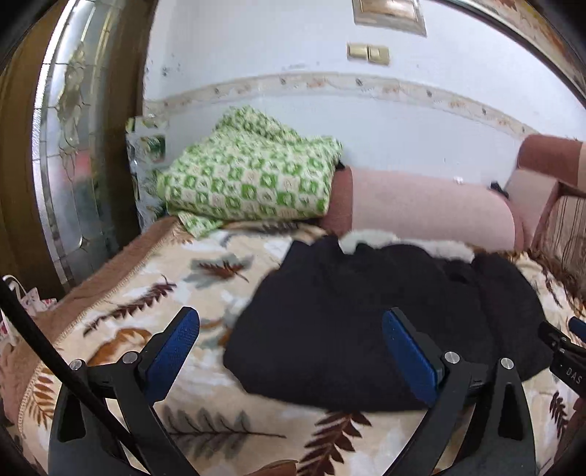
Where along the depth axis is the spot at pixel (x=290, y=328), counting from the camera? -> 21.3 centimeters.
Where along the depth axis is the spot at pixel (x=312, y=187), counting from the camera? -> 49.5 centimeters.
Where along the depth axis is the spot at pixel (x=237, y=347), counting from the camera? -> 20.6 centimeters.
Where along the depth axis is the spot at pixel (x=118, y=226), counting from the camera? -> 76.2 centimeters.
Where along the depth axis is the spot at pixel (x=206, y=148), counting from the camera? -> 61.5 centimeters.
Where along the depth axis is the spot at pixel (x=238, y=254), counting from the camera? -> 51.0 centimeters.
